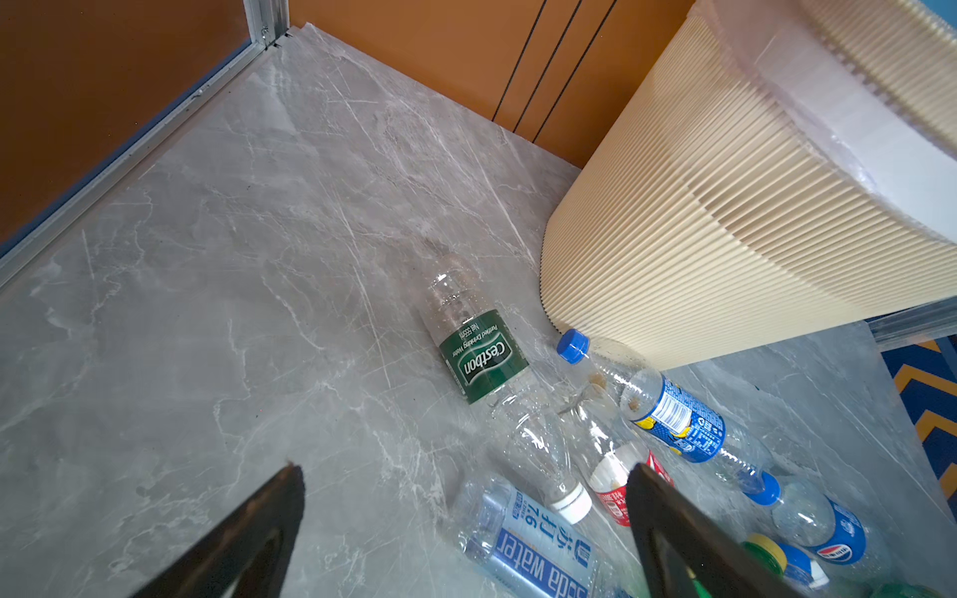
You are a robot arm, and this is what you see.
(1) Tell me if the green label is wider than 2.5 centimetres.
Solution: Yes.
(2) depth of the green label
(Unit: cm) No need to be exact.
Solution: 28
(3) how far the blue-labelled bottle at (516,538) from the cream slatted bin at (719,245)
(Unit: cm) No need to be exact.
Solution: 23
